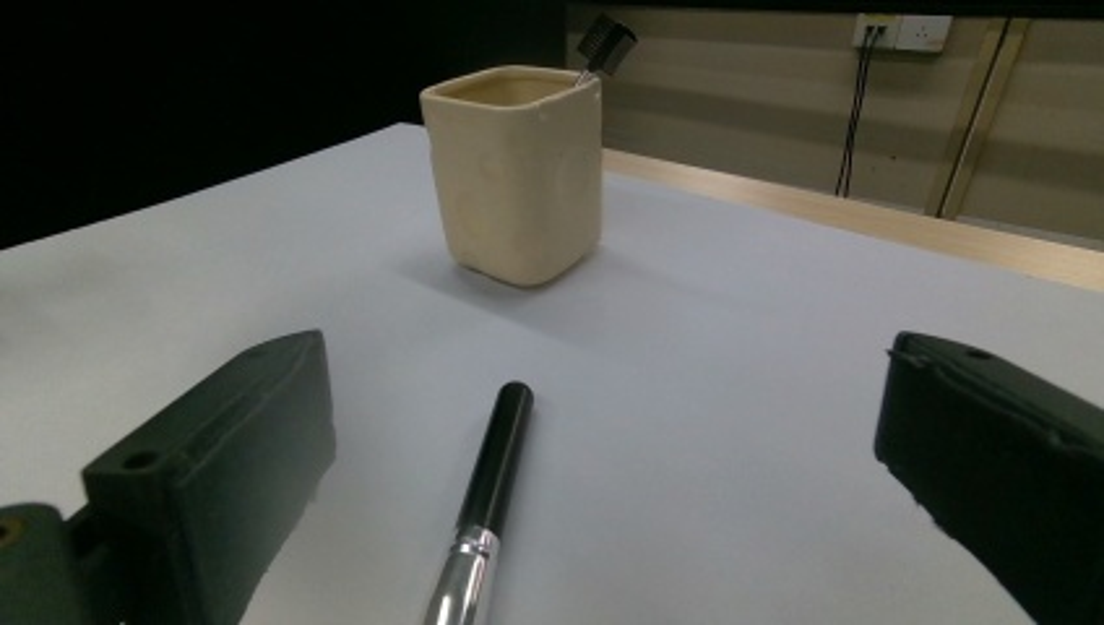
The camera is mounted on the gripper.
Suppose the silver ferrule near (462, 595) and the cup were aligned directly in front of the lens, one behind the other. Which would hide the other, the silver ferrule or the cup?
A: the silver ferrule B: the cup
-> A
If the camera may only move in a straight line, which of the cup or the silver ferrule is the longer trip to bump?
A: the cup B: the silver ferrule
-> A
